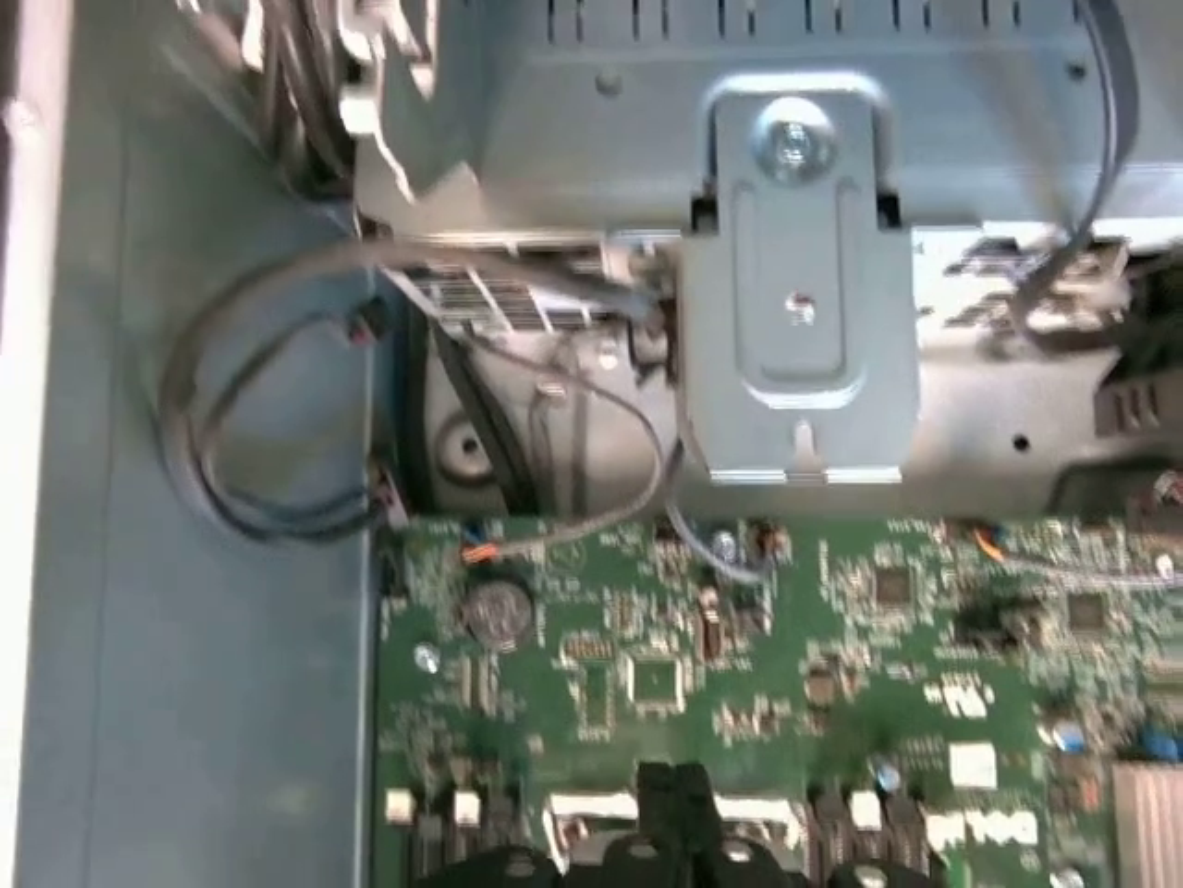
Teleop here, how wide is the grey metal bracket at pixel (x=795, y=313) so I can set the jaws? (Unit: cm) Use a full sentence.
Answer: The grey metal bracket at pixel (x=795, y=313) is approximately 4.7 centimetres in width.
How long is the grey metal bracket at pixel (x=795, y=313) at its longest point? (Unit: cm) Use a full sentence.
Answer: Measured end to end, the grey metal bracket at pixel (x=795, y=313) is approximately 8.5 centimetres.
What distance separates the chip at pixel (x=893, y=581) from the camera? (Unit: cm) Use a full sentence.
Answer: The chip at pixel (x=893, y=581) has a depth from the camera of 22.6 centimetres.
